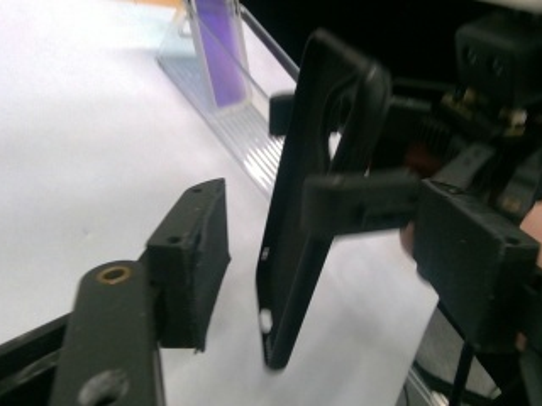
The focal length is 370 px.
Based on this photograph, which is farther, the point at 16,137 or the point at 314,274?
the point at 16,137

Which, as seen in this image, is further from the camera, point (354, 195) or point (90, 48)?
point (90, 48)

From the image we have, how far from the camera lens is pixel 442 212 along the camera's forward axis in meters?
0.089

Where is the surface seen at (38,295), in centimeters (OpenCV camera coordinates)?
(-12.8, 5.1, 20.6)

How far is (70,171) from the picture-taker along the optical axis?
260 mm

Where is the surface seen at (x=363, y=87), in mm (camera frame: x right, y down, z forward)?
(31, -38, 121)

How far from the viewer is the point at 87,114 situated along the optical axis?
298 millimetres

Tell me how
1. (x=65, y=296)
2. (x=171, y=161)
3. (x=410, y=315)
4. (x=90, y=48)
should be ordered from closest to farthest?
1. (x=65, y=296)
2. (x=171, y=161)
3. (x=90, y=48)
4. (x=410, y=315)

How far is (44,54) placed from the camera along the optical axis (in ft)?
1.012

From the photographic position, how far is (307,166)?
18.3cm

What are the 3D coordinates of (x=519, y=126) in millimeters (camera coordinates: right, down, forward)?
(109, -34, 156)

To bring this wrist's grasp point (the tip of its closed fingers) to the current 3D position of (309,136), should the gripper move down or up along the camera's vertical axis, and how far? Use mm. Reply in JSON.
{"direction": "up", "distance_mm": 35}

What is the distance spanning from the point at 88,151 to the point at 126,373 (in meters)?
0.265

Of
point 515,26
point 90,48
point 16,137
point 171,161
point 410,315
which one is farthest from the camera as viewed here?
point 410,315

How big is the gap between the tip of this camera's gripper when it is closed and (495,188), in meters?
0.089

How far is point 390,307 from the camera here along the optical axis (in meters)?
0.381

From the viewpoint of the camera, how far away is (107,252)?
24.2cm

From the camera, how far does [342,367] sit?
11.75 inches

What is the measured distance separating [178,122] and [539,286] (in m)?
0.330

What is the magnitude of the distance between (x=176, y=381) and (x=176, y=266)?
0.177 meters

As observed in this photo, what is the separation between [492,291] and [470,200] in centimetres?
2.2

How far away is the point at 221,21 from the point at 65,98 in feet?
0.584

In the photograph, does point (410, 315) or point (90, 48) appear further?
point (410, 315)

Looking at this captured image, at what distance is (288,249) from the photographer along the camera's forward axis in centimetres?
19.0

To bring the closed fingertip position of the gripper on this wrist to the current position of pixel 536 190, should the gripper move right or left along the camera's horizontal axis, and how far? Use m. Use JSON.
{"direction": "right", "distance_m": 0.094}

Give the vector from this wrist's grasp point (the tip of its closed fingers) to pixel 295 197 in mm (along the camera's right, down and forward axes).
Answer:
(-1, -5, 77)

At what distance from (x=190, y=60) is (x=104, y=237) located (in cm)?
25.5
